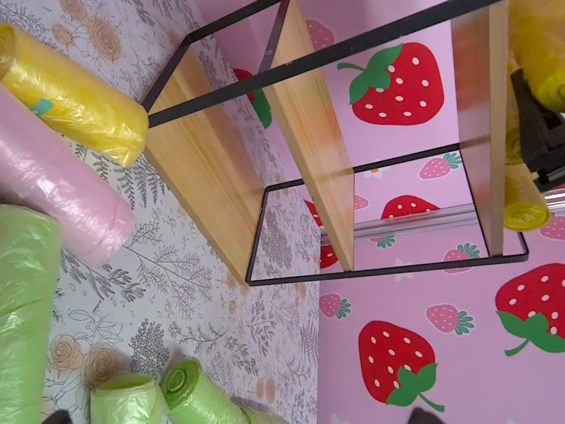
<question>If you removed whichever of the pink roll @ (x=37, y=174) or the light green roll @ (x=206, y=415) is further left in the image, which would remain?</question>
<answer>the light green roll</answer>
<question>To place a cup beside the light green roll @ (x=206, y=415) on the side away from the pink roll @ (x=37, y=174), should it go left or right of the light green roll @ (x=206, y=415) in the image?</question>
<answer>right</answer>
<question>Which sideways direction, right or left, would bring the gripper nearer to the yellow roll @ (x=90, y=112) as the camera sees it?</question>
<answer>left</answer>
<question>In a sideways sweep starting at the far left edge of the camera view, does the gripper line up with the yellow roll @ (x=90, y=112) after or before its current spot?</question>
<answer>before</answer>
